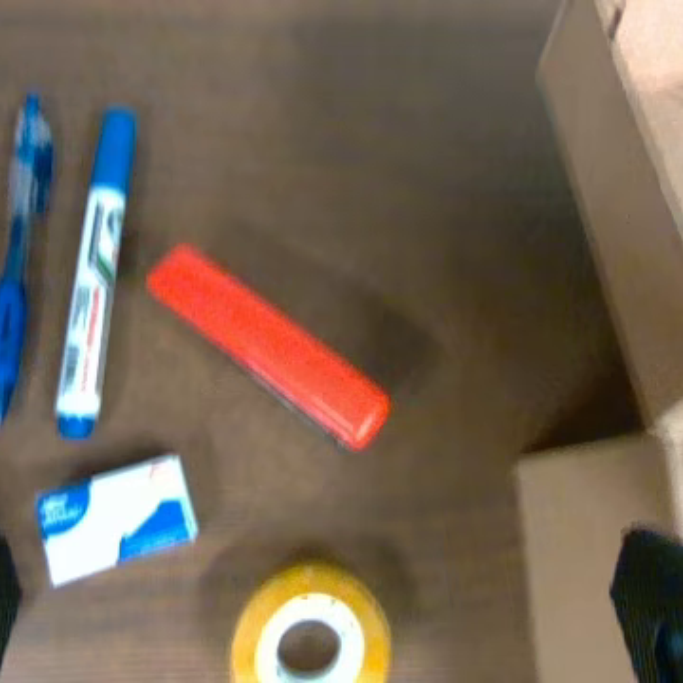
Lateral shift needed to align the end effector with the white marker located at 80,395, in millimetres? Left 92 mm.
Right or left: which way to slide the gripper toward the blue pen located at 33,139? Left.
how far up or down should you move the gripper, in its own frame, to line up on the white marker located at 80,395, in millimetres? Down 48 mm.
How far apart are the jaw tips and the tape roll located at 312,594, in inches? 5.3 in.
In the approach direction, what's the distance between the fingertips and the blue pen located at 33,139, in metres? 0.205 m.
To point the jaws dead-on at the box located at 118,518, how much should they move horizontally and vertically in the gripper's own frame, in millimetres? Left 73 mm; down 83 mm.
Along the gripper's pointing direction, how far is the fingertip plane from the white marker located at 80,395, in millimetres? 130 mm.
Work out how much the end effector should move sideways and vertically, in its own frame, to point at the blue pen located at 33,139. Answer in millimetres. Left 125 mm; up 35 mm.
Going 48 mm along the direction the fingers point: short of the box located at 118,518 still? Yes.
